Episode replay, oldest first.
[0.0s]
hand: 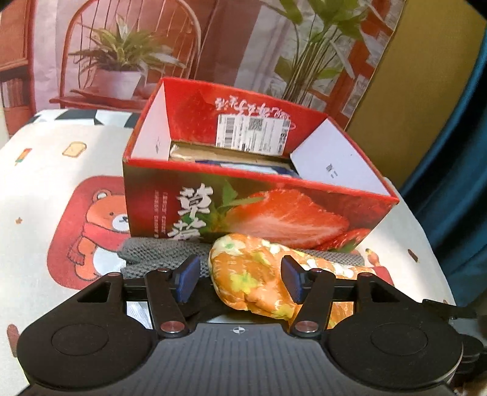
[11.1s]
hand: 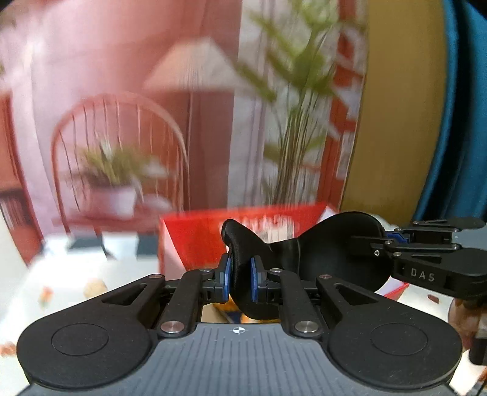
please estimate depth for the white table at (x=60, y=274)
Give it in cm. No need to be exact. 32 cm
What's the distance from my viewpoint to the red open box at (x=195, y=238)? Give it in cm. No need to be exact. 35 cm
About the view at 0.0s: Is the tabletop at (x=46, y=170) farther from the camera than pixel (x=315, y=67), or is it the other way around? pixel (x=315, y=67)
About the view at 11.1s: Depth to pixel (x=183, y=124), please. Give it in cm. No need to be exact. 50 cm
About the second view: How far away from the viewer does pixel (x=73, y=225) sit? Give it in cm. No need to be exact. 54 cm
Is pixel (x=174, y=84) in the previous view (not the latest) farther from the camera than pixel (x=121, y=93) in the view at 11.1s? no
